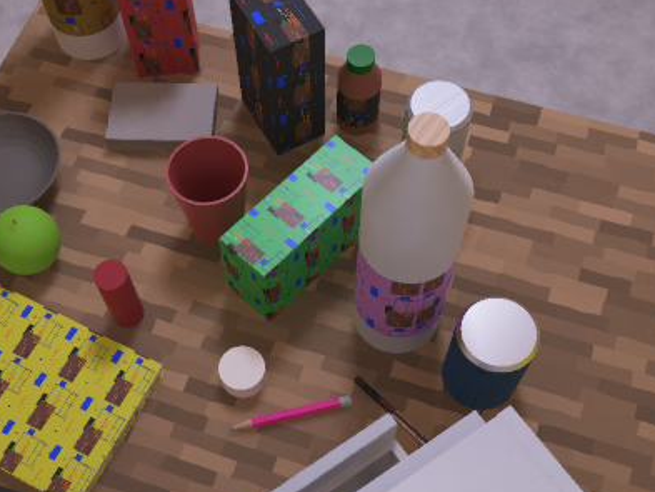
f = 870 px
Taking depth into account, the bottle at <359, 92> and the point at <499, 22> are 49.7 inches apart.
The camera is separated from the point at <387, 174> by 26.6 inches.
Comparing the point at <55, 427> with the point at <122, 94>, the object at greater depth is the point at <122, 94>.
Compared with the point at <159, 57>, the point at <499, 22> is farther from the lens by 42.3 inches.
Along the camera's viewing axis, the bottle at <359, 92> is 37.6 inches out.
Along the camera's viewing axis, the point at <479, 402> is 32.9 inches out.
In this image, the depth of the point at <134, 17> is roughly 38.5 inches.
